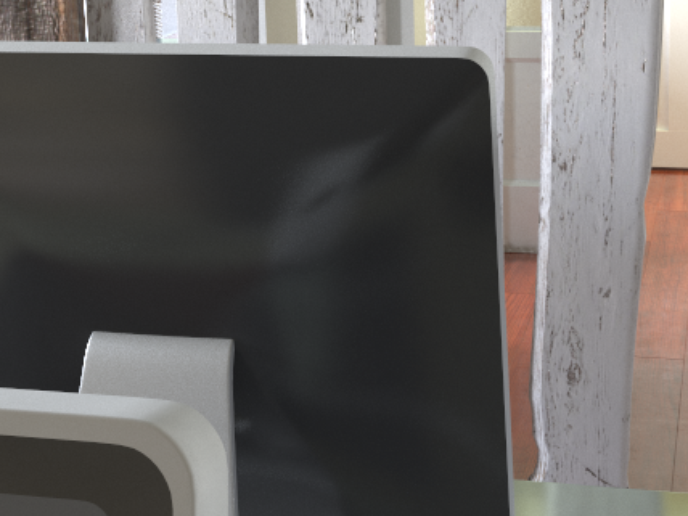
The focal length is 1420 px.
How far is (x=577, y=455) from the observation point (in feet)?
7.25

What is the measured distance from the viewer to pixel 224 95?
3.11 ft

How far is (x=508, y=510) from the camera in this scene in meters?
1.05

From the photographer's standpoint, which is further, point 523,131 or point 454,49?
point 523,131

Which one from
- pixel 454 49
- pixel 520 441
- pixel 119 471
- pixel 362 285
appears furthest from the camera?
pixel 520 441

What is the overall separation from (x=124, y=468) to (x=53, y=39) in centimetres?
190

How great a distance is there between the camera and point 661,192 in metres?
5.24

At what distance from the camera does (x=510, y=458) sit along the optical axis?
3.43 ft

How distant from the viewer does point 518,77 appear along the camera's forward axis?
443cm

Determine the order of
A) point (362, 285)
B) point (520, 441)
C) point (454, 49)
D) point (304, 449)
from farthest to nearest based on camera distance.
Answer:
point (520, 441) → point (304, 449) → point (362, 285) → point (454, 49)

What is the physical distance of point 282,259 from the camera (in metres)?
0.98

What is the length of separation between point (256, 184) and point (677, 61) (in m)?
4.69

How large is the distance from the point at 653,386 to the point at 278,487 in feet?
8.44

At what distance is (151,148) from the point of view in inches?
38.2

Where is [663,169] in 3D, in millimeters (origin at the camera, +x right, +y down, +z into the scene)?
(1255, -344, 5557)

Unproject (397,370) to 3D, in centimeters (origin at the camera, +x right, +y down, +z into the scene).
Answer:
(4, 8, 100)

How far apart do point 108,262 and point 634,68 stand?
46.7 inches

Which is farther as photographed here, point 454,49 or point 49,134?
point 49,134

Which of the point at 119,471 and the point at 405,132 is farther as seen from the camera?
the point at 405,132

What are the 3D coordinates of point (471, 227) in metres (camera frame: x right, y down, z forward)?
(0.09, -0.02, 0.95)

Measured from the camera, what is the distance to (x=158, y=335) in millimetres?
1025

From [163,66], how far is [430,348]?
0.26 meters

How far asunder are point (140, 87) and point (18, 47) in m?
0.10
